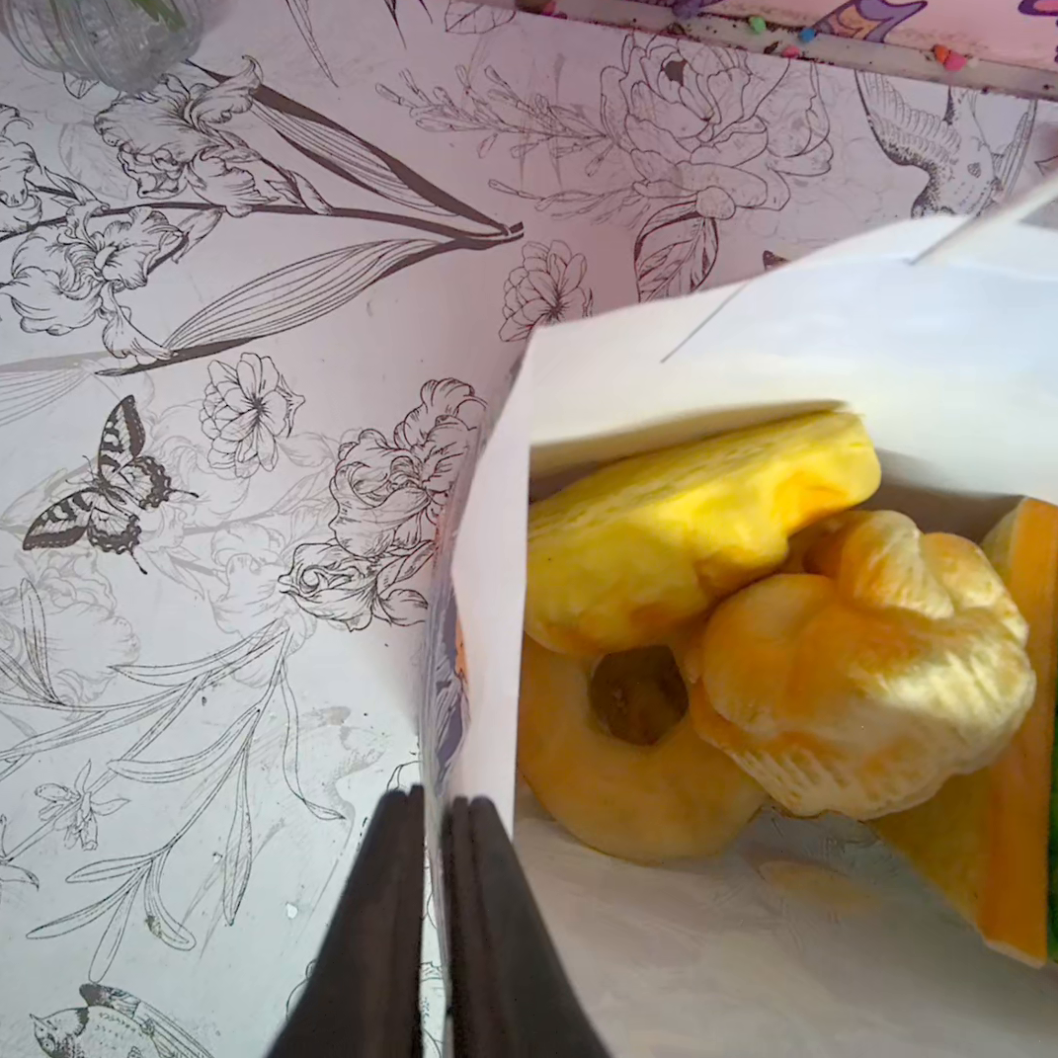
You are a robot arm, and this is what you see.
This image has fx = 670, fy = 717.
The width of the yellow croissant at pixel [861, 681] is 7.6 cm.
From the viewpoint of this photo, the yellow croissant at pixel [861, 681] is 15.6 cm away.
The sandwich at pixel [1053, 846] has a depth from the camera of 16.8 cm.
